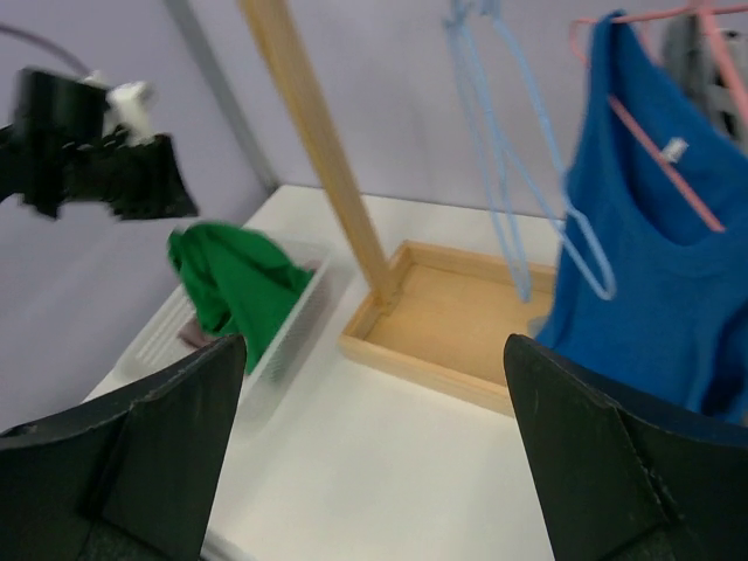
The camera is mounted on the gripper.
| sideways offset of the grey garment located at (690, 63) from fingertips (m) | 0.253 to the right |
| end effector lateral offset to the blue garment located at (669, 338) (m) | 0.264 to the right |
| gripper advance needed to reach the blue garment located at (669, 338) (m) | 0.145 |
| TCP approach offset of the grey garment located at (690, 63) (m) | 0.288 |
